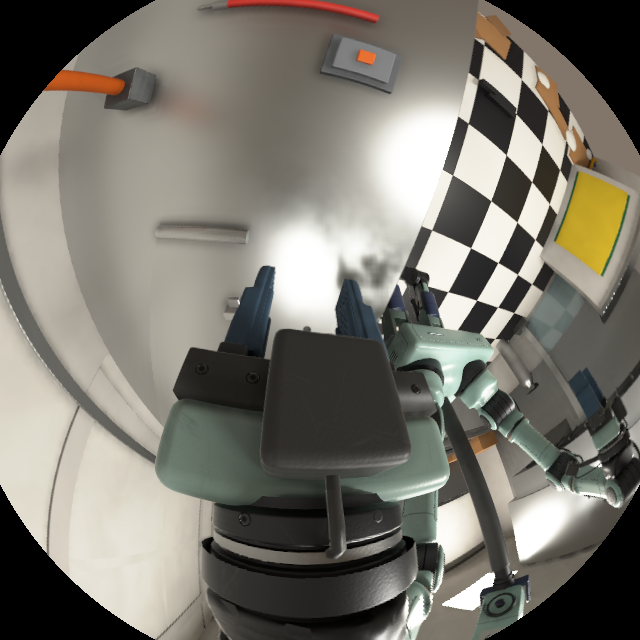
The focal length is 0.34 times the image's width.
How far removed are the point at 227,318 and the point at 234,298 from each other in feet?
0.112

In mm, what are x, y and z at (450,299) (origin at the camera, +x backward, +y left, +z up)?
(-1553, -1070, 168)

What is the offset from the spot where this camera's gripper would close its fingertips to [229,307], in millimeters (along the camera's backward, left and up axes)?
(-176, 138, -3)

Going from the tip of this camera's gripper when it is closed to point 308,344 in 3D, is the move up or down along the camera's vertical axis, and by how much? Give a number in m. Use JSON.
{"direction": "down", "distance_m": 0.029}

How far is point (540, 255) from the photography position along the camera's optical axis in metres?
1.267

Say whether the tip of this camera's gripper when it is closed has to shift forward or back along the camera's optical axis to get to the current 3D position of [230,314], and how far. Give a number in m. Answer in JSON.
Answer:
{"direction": "forward", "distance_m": 0.167}

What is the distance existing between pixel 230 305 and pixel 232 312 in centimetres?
1.6

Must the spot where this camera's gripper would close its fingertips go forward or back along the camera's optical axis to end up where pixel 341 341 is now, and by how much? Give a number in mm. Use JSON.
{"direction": "back", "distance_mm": 100}

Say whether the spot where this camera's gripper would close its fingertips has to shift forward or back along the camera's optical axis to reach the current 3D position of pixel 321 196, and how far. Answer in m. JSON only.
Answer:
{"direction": "forward", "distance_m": 0.089}

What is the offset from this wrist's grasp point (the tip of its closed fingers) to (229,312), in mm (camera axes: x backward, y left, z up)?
(-166, 134, -11)

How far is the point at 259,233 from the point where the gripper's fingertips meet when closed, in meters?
0.164

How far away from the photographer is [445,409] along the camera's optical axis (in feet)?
1.733

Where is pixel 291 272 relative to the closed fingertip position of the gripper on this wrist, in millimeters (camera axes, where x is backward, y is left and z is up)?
(-157, 33, 47)

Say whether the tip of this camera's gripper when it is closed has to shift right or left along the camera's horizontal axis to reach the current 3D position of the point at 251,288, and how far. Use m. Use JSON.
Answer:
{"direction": "left", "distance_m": 0.029}

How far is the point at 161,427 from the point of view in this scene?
0.768m

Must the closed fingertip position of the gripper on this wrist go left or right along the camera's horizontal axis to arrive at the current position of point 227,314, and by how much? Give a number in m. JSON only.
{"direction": "left", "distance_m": 0.137}

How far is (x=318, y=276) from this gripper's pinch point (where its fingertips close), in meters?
0.171

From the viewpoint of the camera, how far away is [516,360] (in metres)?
1.747

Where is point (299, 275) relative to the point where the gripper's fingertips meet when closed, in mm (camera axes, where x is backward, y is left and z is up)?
(-162, 21, 43)

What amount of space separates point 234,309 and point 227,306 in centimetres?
1.6
